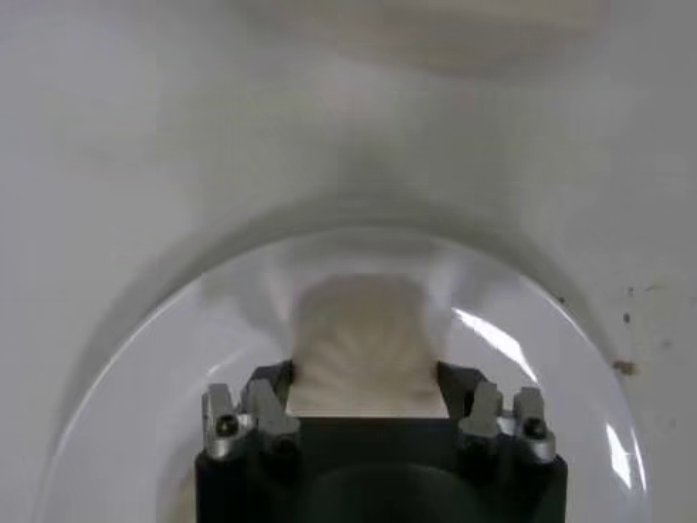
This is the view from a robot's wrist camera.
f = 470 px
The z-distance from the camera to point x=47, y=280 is 9 in.
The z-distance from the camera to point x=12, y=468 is 9 in.
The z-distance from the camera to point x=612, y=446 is 11 in.
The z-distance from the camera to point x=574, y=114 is 11 in.
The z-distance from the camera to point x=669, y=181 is 11 in.
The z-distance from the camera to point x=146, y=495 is 9 in.
